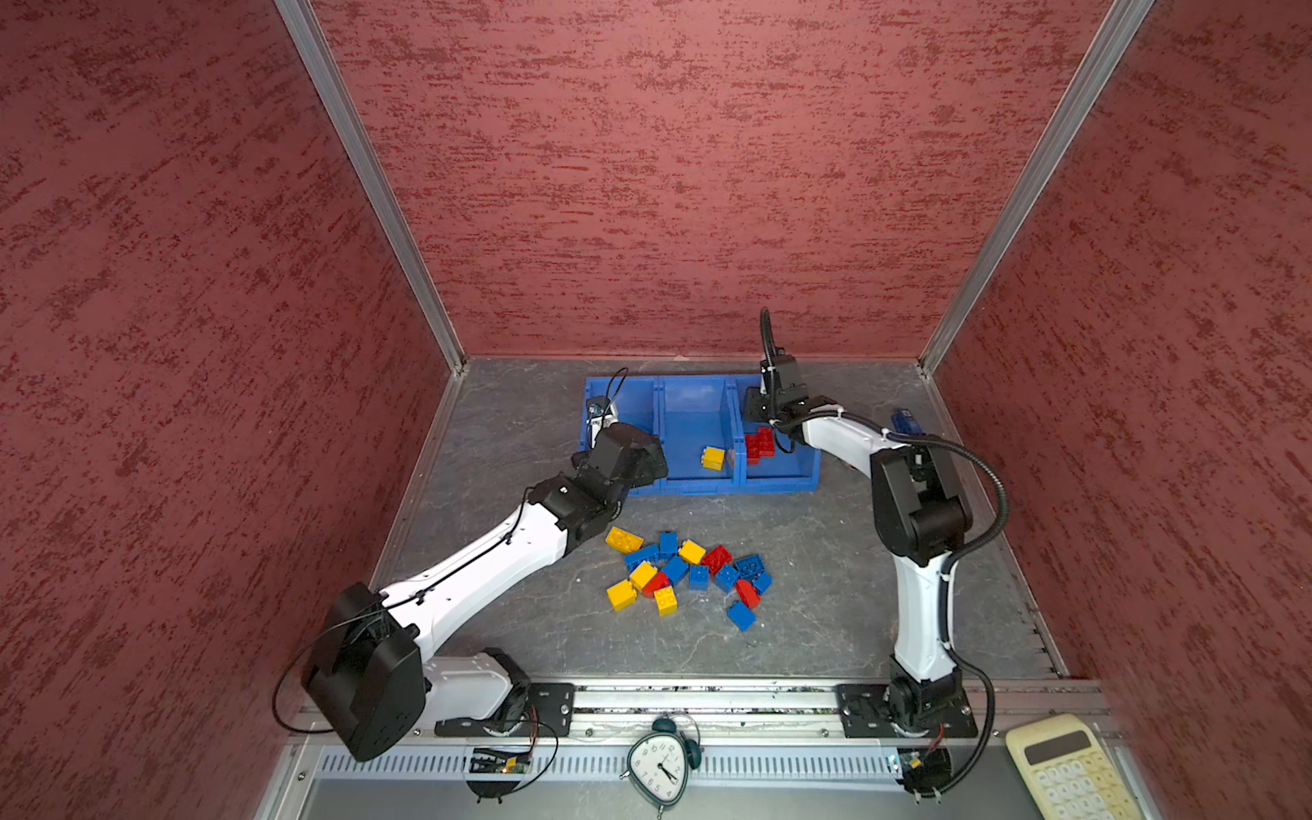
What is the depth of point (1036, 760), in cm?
70.1
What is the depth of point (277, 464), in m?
0.710
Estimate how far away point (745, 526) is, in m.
0.961
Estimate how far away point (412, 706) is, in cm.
44.3
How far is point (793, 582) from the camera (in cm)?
89.4
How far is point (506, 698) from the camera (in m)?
0.649
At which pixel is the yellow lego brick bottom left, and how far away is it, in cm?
(621, 595), 85.2 cm
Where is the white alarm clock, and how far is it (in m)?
(664, 750), 0.693 m
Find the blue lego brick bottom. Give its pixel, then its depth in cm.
(739, 612), 85.6 cm
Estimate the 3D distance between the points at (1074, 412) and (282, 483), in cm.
125.2
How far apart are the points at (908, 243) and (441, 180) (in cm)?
92.5
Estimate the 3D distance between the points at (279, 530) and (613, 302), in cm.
73.0
